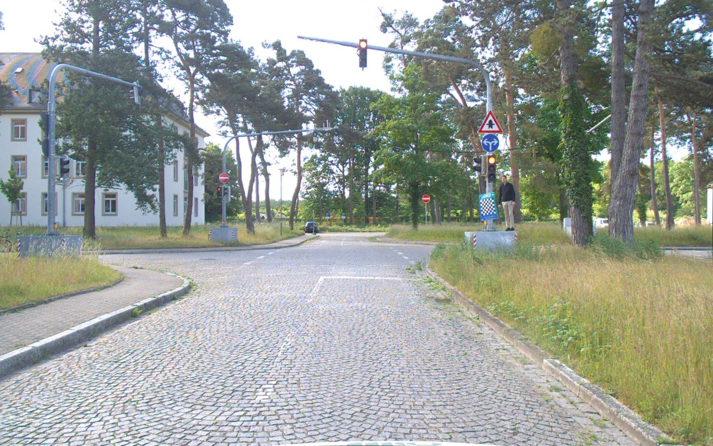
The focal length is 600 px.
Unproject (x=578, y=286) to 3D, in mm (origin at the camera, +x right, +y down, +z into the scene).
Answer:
(2966, 876, 8228)

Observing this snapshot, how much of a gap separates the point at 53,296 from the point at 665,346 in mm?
10220

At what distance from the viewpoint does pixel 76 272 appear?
1348 cm

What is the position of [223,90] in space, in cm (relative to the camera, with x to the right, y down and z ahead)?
(-915, -809, 3963)

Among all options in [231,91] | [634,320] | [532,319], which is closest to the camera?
[634,320]

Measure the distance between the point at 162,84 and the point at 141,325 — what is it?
27.7 metres

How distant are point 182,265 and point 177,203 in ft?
144

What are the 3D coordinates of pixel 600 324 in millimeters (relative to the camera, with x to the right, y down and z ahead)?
(2818, 1183, 7102)

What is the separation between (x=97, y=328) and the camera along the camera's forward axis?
888cm

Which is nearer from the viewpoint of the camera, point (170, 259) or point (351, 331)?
point (351, 331)

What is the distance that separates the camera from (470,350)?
758 centimetres

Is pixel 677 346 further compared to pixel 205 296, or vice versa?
pixel 205 296

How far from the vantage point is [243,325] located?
882 centimetres

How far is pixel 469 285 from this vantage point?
12871mm

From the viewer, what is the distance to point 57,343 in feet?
25.4

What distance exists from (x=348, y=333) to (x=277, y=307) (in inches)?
105

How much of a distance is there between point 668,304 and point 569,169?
15125mm

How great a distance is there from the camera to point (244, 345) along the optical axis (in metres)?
7.39

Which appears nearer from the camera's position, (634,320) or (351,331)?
(634,320)

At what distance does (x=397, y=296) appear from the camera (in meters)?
12.6

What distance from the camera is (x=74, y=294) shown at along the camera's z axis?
1172cm

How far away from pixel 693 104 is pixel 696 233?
15.9 metres

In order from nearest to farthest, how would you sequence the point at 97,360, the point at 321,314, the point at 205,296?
the point at 97,360 → the point at 321,314 → the point at 205,296
